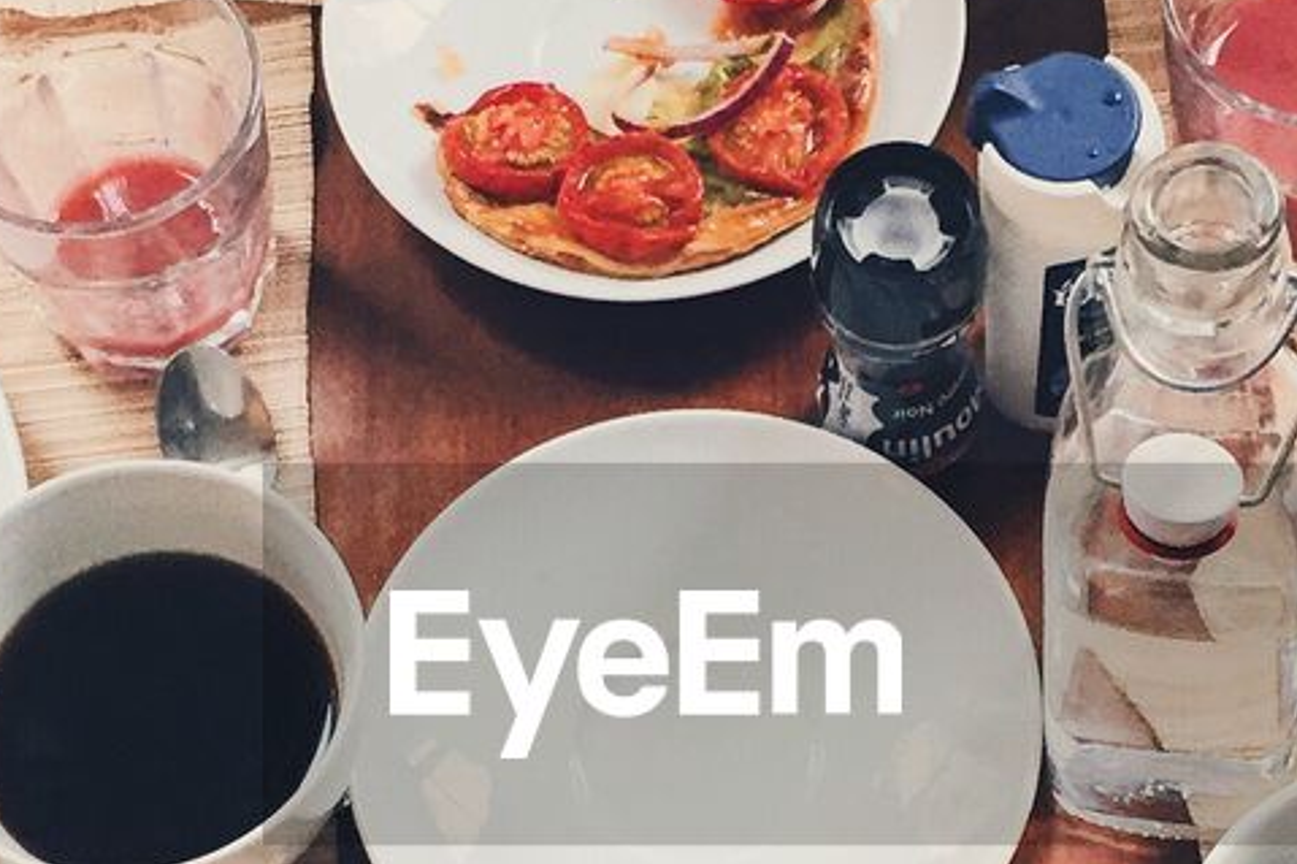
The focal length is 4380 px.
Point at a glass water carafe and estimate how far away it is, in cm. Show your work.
Position in the image: (1187, 507)
Opposite edges: (1165, 827), (1214, 147)
Apparent span = sqrt((1214 - 1165)**2 + (827 - 147)**2) = 682 px
Actual span ~ 16.8 cm
Depth = focal length * actual span / apparent span = 4380 * 16.8 / 682 = 107.9 cm
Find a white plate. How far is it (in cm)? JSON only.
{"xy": [675, 800], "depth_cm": 110.9}
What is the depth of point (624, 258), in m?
1.145
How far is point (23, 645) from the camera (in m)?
1.080
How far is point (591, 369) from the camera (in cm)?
116.1
